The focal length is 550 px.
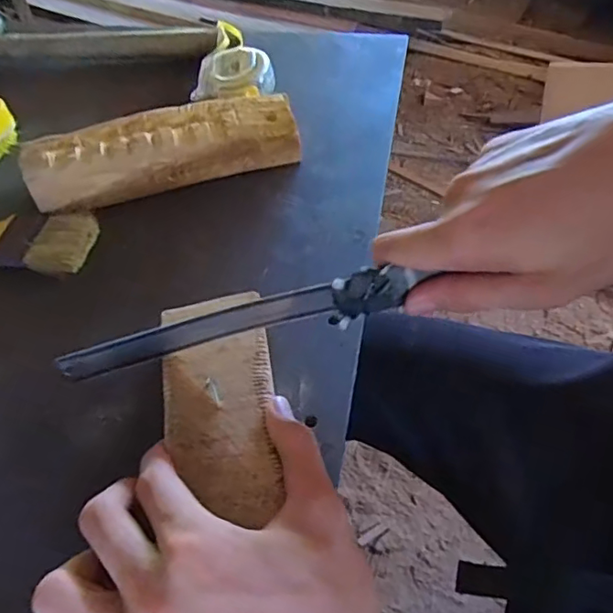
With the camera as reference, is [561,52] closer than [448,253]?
No

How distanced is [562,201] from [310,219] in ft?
0.665

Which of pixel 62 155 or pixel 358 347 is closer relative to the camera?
pixel 358 347

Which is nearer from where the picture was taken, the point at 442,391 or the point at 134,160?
the point at 134,160

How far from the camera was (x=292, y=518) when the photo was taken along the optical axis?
8.67 inches

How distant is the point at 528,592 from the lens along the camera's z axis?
15.77 inches

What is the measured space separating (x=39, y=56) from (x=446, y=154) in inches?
53.00

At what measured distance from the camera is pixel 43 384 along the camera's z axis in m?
0.318

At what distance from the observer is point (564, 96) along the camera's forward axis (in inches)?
61.48

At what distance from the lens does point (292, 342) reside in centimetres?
32.6

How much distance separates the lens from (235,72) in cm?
47.7

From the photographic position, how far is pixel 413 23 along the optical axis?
6.450ft

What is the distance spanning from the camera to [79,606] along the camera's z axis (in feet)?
0.665

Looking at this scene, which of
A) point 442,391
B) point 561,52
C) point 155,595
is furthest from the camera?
point 561,52

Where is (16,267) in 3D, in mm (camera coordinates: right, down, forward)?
(-199, -27, 379)

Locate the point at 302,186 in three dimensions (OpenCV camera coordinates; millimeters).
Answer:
(-3, -92, 422)

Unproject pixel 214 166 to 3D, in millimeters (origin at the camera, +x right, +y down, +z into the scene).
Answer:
(-71, -107, 425)

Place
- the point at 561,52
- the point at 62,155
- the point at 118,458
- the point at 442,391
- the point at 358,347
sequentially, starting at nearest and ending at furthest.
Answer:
1. the point at 118,458
2. the point at 358,347
3. the point at 62,155
4. the point at 442,391
5. the point at 561,52

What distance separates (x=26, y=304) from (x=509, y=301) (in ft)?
0.966

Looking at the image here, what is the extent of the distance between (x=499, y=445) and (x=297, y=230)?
23.9cm

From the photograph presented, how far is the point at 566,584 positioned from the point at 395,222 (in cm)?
118.1

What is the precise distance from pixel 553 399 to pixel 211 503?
0.325m

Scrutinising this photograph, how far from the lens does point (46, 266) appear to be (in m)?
0.374
